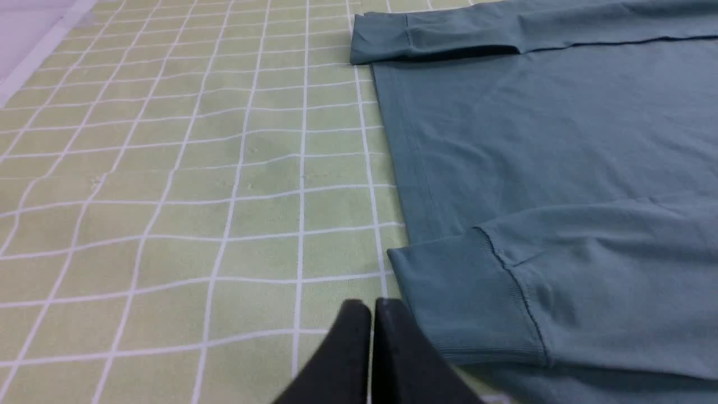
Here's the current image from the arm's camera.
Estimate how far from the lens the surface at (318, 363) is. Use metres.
0.085 metres
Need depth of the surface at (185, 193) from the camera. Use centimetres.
35.1 centimetres
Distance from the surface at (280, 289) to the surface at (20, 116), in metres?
0.324 metres
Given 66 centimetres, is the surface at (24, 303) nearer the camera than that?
yep
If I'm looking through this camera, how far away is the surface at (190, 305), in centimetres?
27.6 centimetres
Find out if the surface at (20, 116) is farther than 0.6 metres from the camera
nope
